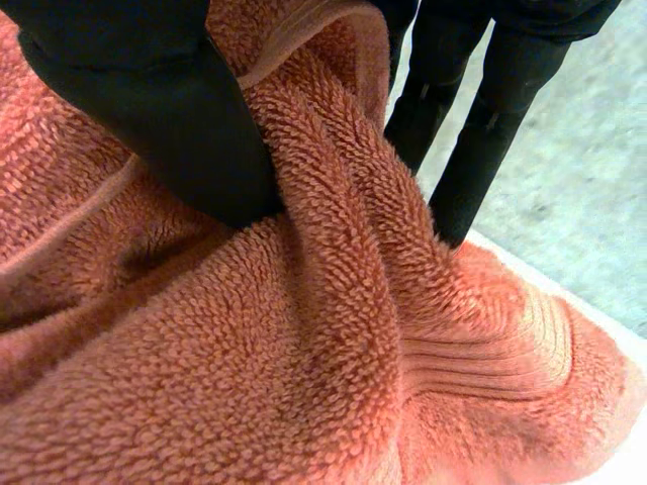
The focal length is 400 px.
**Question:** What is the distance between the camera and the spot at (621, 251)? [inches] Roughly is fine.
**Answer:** From the lens, the spot at (621, 251) is about 20 inches away.

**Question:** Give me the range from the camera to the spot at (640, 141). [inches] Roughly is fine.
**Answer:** From the viewpoint of this photo, the spot at (640, 141) is 19 inches away.

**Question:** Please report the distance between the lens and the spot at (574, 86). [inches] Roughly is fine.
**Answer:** By my estimate, the spot at (574, 86) is 20 inches from the camera.

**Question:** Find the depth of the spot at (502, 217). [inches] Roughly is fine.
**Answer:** The spot at (502, 217) is at a depth of 23 inches.

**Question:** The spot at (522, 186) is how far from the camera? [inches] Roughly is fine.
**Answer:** The distance between the lens and the spot at (522, 186) is 22 inches.

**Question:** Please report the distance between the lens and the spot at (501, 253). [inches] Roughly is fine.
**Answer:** Seen from the camera, the spot at (501, 253) lies at a depth of 22 inches.

